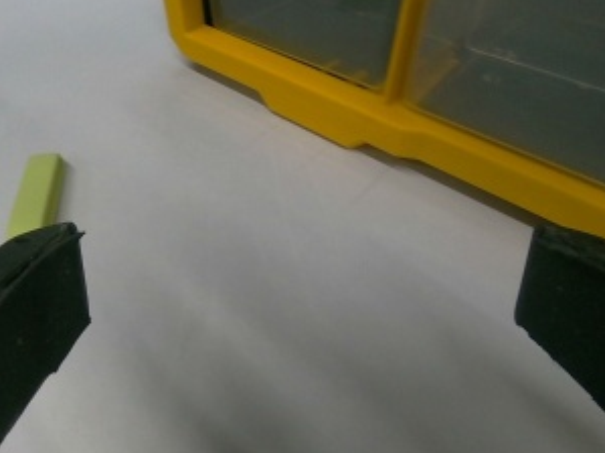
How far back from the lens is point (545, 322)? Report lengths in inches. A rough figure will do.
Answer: Approximately 3 in.
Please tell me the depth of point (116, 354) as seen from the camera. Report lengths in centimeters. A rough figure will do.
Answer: Roughly 14 cm.
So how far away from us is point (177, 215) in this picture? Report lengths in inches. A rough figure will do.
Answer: Estimated at 7 in.
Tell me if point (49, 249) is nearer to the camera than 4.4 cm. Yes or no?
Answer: no
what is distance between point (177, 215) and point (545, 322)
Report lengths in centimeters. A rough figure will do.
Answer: Around 14 cm, point to point.
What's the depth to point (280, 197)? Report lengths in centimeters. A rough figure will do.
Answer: Around 19 cm.
